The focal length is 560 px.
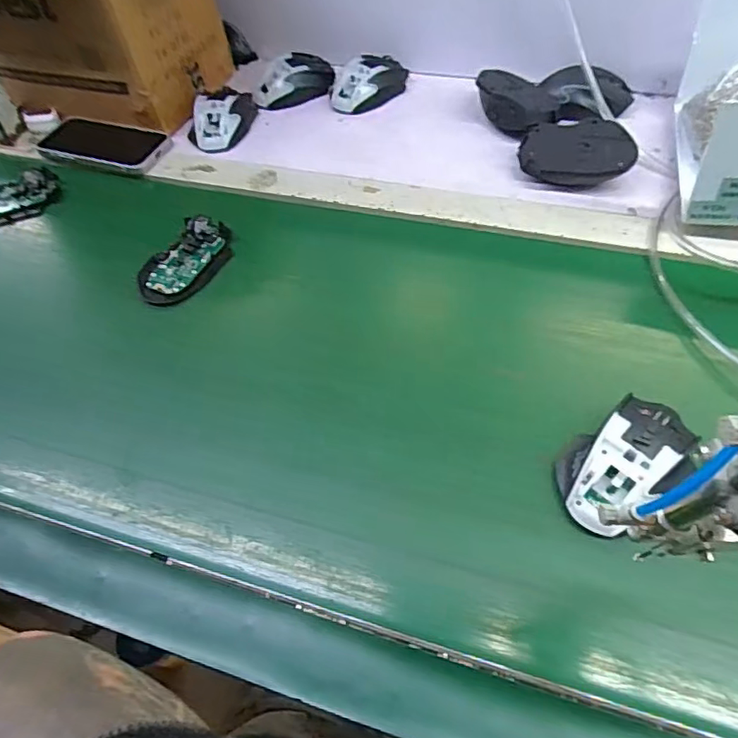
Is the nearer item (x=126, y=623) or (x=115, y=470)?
(x=126, y=623)

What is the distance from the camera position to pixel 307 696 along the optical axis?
34.5cm

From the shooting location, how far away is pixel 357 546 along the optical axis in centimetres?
41.7

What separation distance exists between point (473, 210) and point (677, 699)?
46.7cm

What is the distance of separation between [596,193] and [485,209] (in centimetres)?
12.4

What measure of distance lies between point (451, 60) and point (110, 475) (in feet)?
2.493

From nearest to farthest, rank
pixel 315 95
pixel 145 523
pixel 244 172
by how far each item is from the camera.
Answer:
pixel 145 523 → pixel 244 172 → pixel 315 95

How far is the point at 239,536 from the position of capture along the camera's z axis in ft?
1.370

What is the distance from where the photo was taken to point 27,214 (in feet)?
2.193

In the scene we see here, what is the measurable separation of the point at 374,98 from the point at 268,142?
0.153 m

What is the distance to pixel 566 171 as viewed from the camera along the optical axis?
23.31 inches

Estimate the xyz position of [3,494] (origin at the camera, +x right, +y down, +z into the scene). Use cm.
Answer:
(-29.9, 10.3, 46.0)

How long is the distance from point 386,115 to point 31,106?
1.534 ft

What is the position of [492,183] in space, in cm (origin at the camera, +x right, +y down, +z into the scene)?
(14.0, -20.9, 63.4)

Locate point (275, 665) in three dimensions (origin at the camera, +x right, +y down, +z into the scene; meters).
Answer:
(-0.059, 0.186, 0.353)

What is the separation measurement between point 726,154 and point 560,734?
47.9 centimetres

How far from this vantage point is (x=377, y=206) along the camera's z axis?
0.622 metres

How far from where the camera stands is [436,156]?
2.191ft

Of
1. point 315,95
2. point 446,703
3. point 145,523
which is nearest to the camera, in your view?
point 446,703

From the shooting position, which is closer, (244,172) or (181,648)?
(181,648)

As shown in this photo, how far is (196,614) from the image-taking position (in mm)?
385

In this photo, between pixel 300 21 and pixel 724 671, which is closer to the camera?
pixel 724 671

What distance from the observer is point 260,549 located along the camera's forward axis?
41.2 cm
